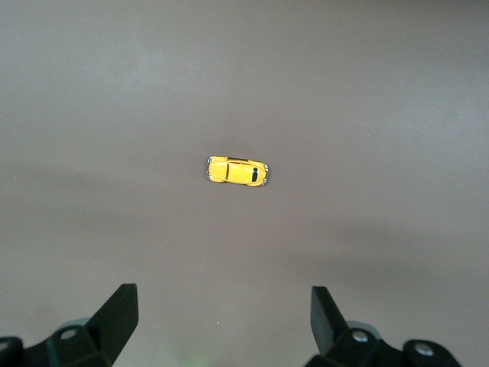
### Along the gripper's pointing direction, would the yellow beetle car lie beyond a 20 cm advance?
yes

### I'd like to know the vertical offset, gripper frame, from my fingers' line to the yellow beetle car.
up by 4 cm

